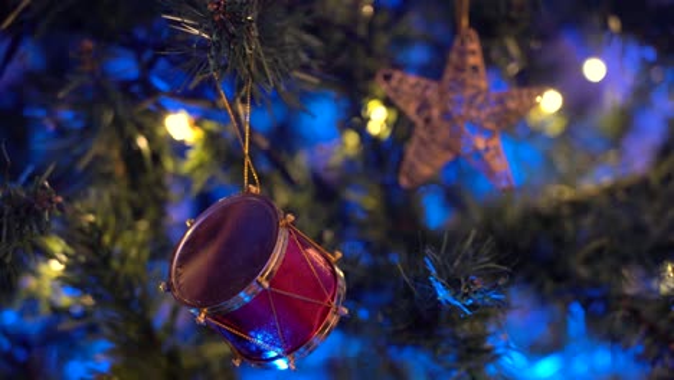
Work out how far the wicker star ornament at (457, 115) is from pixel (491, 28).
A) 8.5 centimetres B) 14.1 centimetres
A) 8.5 centimetres
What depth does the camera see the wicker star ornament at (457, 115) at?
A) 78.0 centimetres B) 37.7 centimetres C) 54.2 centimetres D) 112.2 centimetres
C) 54.2 centimetres
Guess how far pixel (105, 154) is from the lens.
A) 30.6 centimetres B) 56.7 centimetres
B) 56.7 centimetres
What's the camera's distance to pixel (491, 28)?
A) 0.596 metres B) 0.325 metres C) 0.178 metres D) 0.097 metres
A) 0.596 metres
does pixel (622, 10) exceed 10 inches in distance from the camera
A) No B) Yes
B) Yes
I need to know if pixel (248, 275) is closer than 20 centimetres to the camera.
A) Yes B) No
B) No
